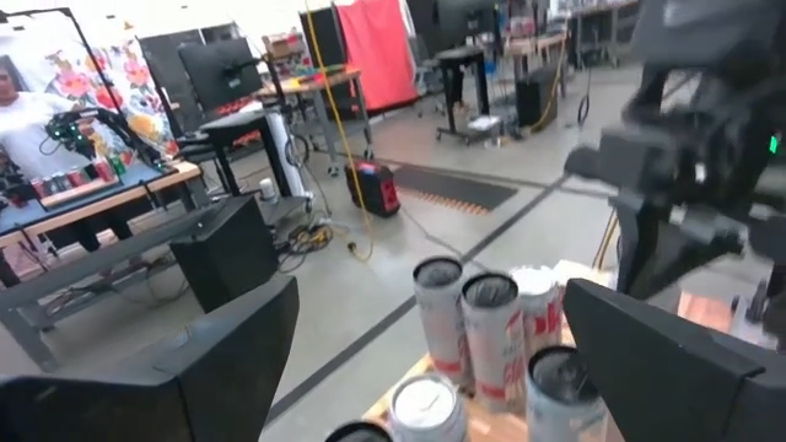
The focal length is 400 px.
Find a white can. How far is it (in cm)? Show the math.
Pixel: (426, 405)
Endpoints: (391, 407), (463, 407)
Size in pixels = 463 - 391 = 72 px
True size ≈ 5.8 cm
Depth = focal length · true size / size in pixels = 400 · 5.8 / 72 = 32.2 cm
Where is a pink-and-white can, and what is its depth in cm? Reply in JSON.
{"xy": [437, 275], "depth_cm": 42.2}
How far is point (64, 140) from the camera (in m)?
2.327
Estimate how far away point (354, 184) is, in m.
3.344
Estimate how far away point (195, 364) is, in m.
0.062
